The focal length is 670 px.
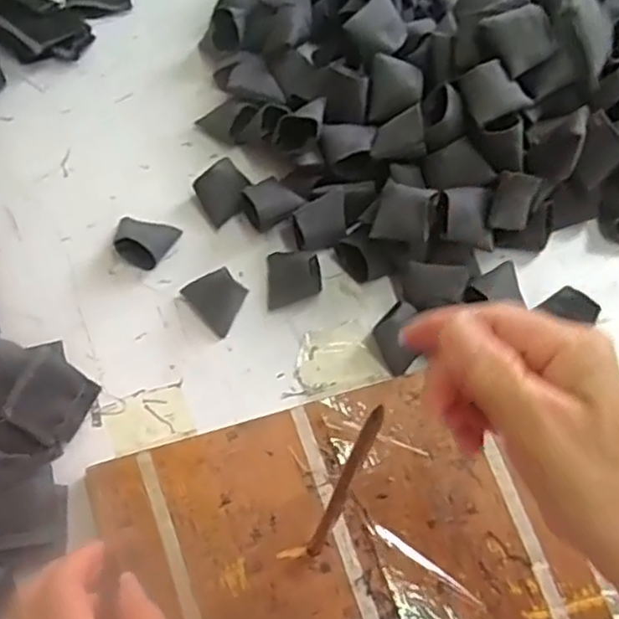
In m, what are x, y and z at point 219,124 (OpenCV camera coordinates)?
(-0.072, -0.141, 0.540)

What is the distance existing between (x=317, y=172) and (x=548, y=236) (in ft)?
0.568

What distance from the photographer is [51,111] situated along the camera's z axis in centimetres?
54.0

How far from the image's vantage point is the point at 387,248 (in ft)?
1.556

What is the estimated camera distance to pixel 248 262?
0.490m

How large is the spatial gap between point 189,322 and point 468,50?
0.875 feet

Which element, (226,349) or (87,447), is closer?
(87,447)

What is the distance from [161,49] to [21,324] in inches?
10.62

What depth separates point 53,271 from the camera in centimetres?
47.1

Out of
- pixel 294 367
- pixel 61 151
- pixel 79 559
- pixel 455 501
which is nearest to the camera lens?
pixel 79 559

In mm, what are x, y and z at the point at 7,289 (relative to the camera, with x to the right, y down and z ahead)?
(-213, -14, 459)

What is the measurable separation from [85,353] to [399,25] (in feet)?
1.076

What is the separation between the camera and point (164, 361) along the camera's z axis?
0.448m

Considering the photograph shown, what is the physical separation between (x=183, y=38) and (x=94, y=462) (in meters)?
0.368

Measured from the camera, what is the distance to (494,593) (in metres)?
0.386

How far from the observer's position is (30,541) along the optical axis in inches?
14.56

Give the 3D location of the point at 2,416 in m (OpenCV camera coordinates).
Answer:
(-0.185, 0.064, 0.381)

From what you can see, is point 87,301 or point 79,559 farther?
point 87,301

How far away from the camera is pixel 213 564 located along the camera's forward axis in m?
0.375

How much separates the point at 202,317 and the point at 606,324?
285mm

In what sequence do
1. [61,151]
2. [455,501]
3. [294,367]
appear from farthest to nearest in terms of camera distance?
[61,151] → [294,367] → [455,501]

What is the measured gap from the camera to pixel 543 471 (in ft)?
0.855

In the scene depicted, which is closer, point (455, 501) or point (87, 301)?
point (455, 501)
